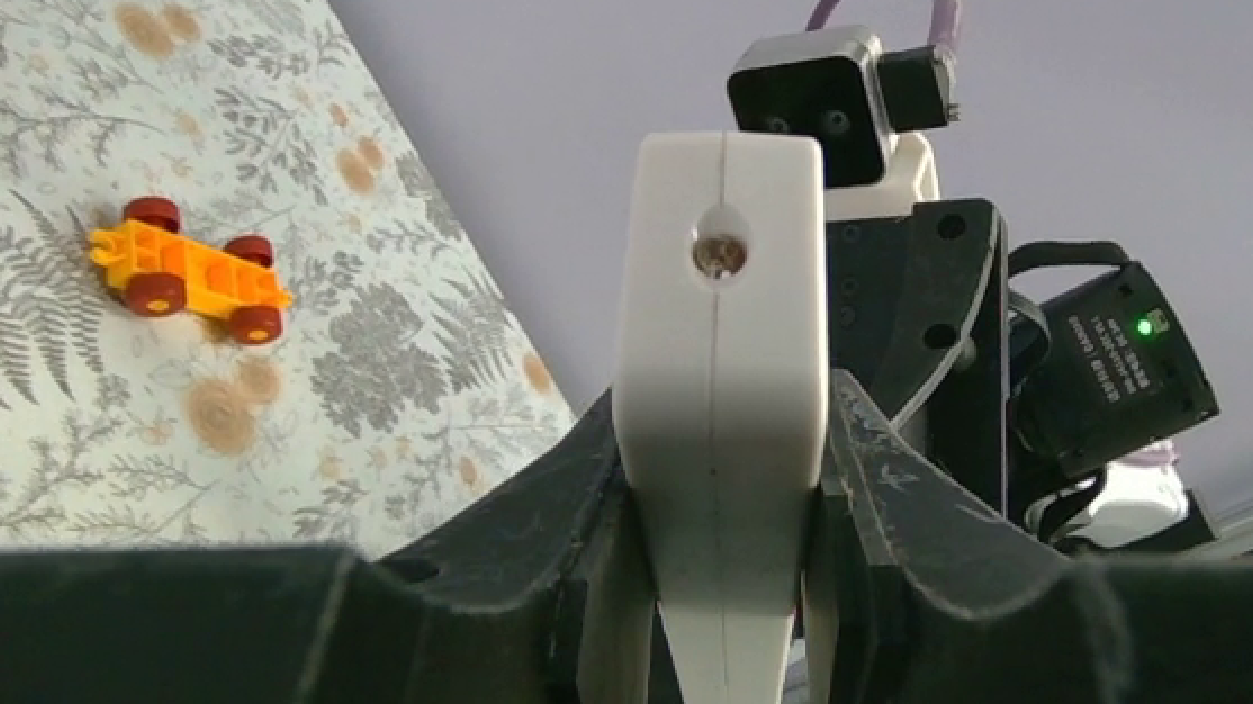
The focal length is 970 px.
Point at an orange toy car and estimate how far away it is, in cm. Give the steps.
Position in the image: (190, 273)
Edges: (92, 237), (290, 303)
Apparent span = √((290 - 92)² + (303 - 237)²) = 209 px
Real span ≈ 11.2 cm
Depth = focal length · real span / apparent span = 970 · 11.2 / 209 = 52.0 cm
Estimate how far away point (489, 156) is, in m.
0.888
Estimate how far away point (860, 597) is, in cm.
8.0
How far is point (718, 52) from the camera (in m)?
0.840
